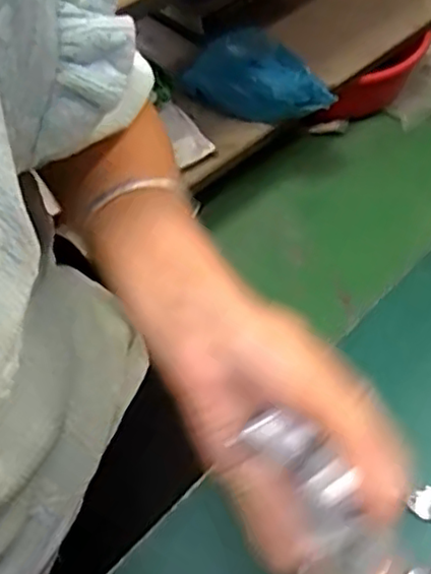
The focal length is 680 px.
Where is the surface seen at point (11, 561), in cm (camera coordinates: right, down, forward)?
(-11.7, 15.7, 40.7)

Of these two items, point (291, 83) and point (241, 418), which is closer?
point (241, 418)

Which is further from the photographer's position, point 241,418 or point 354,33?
point 354,33

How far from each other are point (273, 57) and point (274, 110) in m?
0.13

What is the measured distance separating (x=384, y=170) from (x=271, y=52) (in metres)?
0.41

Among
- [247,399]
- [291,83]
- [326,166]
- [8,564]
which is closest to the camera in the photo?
[247,399]

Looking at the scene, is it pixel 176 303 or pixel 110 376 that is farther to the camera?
pixel 110 376

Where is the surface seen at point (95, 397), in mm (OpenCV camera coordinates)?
(-78, 72, 453)

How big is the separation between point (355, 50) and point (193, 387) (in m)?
1.24

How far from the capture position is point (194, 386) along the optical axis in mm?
305

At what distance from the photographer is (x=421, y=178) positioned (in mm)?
1508

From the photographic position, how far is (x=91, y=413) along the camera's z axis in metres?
0.45

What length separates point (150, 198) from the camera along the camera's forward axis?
1.151 ft

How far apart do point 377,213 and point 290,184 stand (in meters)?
0.21

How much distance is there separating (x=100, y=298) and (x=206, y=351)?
237 mm

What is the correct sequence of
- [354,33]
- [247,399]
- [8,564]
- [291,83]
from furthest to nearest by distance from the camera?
[354,33], [291,83], [8,564], [247,399]

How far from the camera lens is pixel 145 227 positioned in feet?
1.12

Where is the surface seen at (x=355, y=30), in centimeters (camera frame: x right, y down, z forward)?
(29.5, -54.2, 140.0)

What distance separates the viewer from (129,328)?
1.689 feet

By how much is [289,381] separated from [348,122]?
136.7cm

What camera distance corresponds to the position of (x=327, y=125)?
1561 millimetres

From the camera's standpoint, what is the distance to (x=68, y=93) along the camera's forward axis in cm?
28.3

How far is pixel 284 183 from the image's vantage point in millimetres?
1568
